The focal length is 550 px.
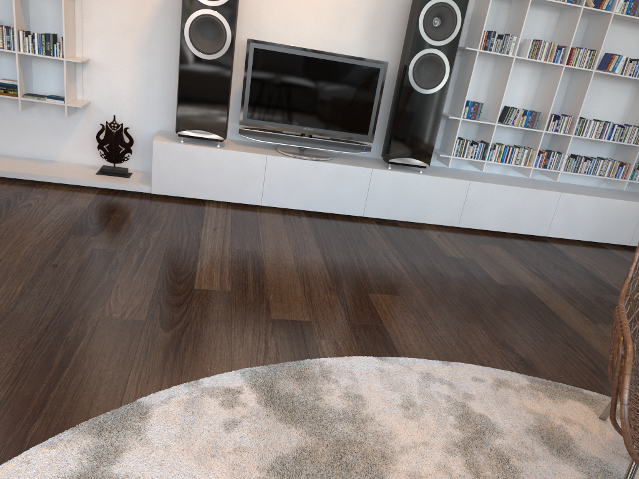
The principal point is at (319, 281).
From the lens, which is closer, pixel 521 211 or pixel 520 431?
pixel 520 431

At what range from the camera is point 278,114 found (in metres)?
3.28

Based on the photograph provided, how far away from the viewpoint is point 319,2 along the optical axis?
3.24 meters

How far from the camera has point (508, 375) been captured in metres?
1.96

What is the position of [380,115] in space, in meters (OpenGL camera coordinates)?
(0.40, 1.07, -3.56)

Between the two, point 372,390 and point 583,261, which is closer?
point 372,390

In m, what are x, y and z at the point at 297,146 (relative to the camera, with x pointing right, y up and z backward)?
(-0.14, 0.86, -3.52)

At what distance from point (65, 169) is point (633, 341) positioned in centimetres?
303

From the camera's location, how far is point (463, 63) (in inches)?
136

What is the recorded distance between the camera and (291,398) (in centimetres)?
163

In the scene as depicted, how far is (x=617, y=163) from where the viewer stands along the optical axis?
3723mm

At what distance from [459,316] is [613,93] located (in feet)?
7.87

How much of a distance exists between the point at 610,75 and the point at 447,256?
1830 millimetres

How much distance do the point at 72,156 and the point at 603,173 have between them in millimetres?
3470

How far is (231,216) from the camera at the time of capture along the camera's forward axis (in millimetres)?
3122

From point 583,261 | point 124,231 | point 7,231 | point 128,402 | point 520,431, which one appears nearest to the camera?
point 128,402

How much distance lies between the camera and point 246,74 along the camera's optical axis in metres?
3.16

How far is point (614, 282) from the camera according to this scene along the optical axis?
3.12 metres

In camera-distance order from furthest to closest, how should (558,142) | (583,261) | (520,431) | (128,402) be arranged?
(558,142) → (583,261) → (520,431) → (128,402)

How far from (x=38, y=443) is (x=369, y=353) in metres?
1.07

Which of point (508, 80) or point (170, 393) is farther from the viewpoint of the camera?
point (508, 80)

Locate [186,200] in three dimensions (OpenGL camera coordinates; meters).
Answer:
(-0.79, 0.48, -3.27)

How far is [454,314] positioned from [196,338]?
44.3 inches
